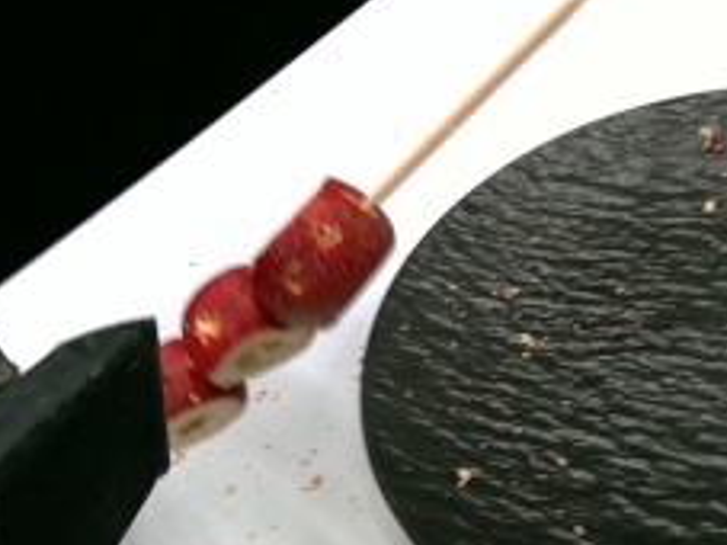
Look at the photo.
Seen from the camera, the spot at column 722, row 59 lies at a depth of 0.308 metres.
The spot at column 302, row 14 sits 1.095 metres from the camera.
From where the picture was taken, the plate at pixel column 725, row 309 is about 0.205 metres away.
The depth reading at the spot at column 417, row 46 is 0.467 metres.
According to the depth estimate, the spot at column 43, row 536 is 0.069 metres from the camera.
